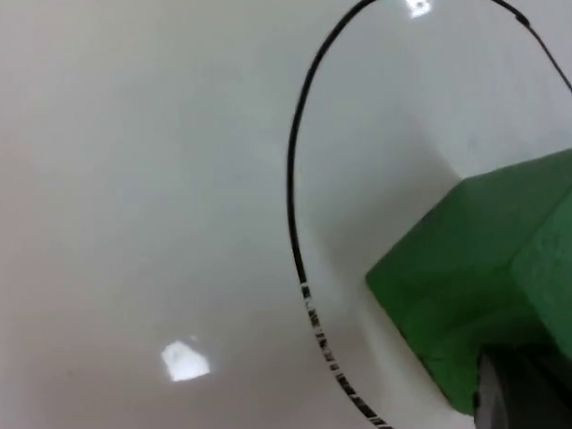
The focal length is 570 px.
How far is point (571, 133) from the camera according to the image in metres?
0.21

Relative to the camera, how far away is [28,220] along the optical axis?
0.418 ft

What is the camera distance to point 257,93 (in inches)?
6.21

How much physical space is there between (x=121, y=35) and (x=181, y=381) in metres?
0.09

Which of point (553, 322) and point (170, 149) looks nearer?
point (553, 322)

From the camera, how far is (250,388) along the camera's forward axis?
5.57 inches

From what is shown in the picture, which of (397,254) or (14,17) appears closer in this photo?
(14,17)

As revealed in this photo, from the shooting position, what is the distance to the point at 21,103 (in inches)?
5.18

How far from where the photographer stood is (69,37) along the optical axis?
139mm

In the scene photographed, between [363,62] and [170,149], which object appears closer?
[170,149]

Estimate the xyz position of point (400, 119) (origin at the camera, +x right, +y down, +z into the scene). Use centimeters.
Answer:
(3.5, -2.9, 17.8)

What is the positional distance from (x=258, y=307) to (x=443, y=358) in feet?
0.16

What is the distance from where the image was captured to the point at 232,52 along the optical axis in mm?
157

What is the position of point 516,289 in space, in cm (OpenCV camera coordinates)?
(4.6, 1.5, 11.4)

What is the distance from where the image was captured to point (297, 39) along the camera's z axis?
0.17 metres

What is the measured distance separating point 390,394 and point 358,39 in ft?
0.34

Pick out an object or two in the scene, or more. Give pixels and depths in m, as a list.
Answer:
- cube [494, 283]: 0.118 m

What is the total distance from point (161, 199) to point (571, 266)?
0.09 meters
